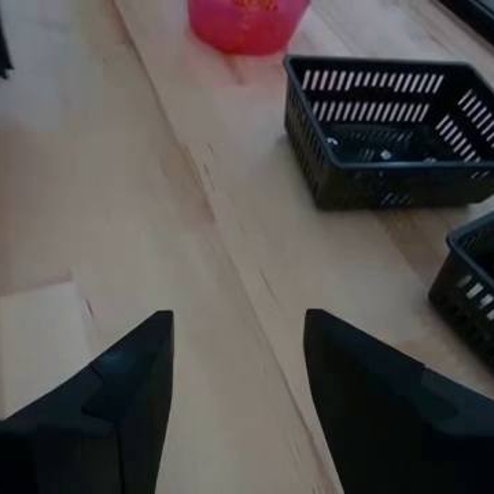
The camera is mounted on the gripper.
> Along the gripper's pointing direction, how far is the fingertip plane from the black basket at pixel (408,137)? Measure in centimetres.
About 26.7 centimetres, forward only.
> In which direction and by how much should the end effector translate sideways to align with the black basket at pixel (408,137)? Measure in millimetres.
158 millimetres right or so.
